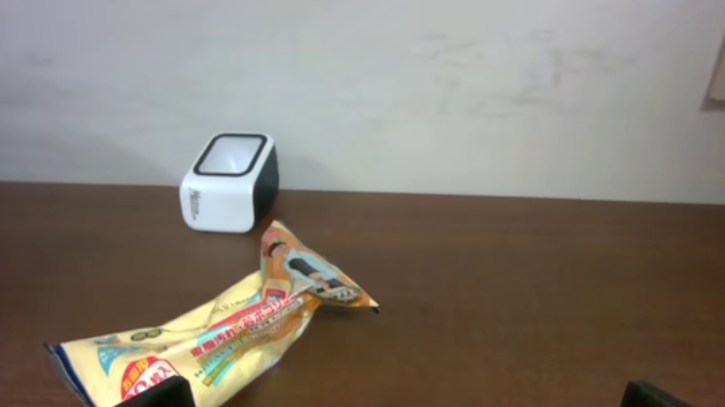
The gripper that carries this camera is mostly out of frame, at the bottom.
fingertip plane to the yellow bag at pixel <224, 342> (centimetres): 16.6
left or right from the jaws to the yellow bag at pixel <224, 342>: left
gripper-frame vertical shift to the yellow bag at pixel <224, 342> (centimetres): down: 11.3
